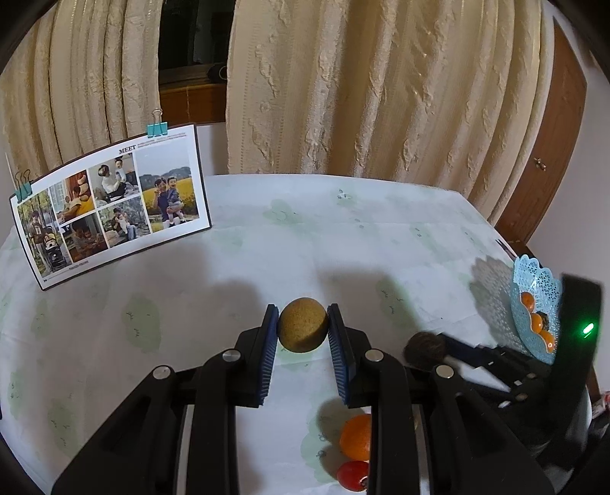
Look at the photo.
how far pixel (373, 286) from pixel (248, 300)
Answer in millimeters. Number only. 143
Camera distance of pixel (395, 343), in millimeters? Number only. 212
camera to pixel (248, 300) distance pls
Answer in millimeters. Number only. 231
Pixel (324, 96) and pixel (395, 343): distance, in millimeters? Number only. 484
